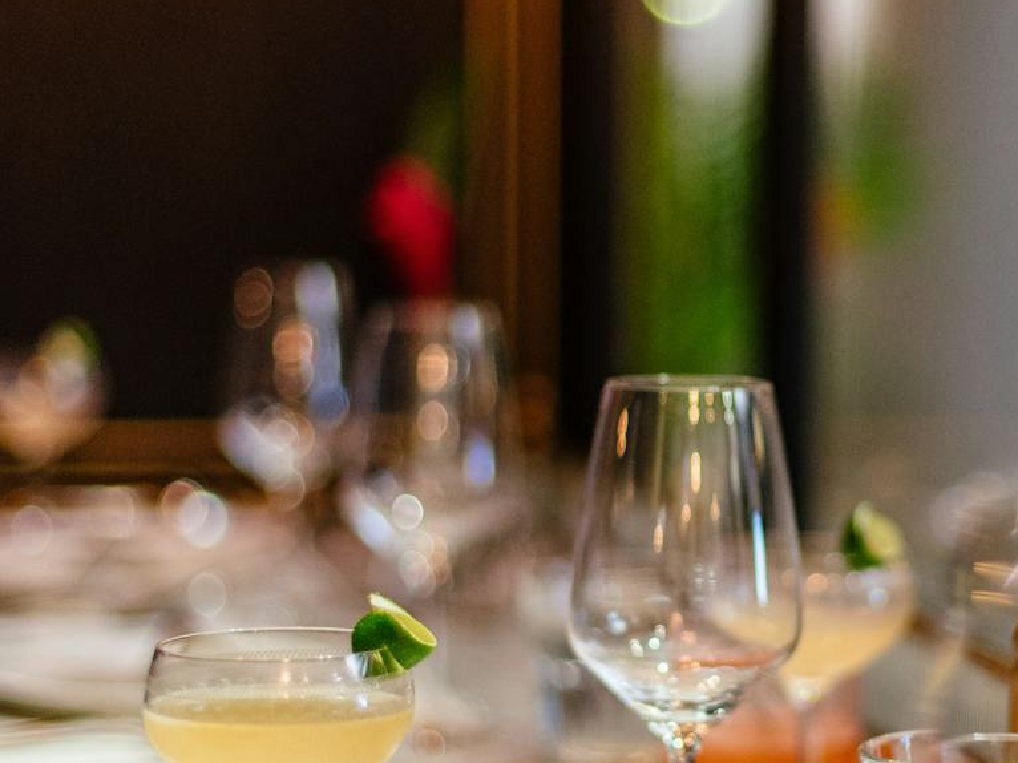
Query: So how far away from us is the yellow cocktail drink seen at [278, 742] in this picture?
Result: 131 cm
